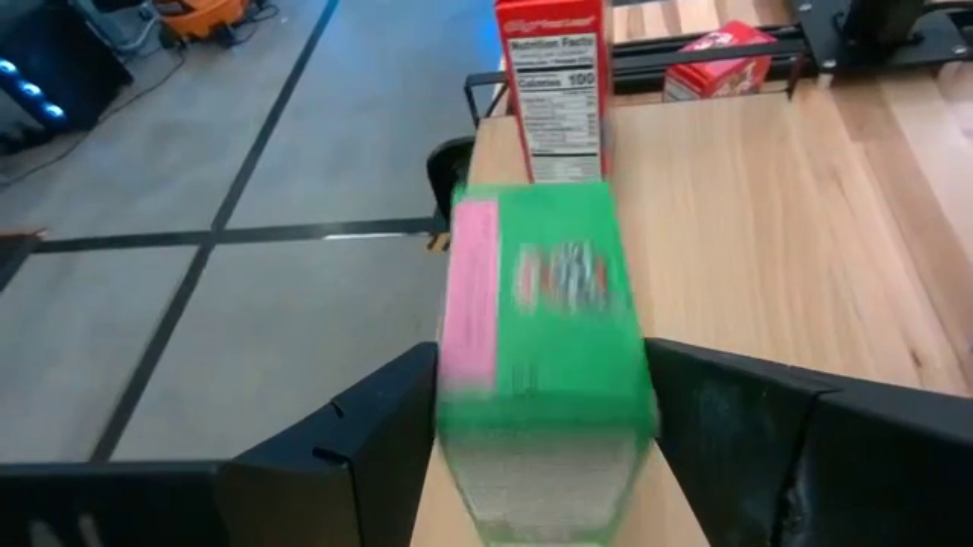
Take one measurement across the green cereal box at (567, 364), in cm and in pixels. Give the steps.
Physical size ≈ 4.0 cm
Edges: (438, 364), (646, 364)
Size in pixels = 646 − 438 = 208 px
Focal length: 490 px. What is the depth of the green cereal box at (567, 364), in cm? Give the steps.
Depth = focal length × physical size ÷ size in pixels = 490 × 4.0 ÷ 208 = 9.4 cm
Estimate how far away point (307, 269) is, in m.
1.625
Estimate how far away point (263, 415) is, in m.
1.327
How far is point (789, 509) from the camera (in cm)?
6.0
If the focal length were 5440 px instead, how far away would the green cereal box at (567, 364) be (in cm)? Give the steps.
Depth = focal length × physical size ÷ size in pixels = 5440 × 4.0 ÷ 208 = 104.6 cm
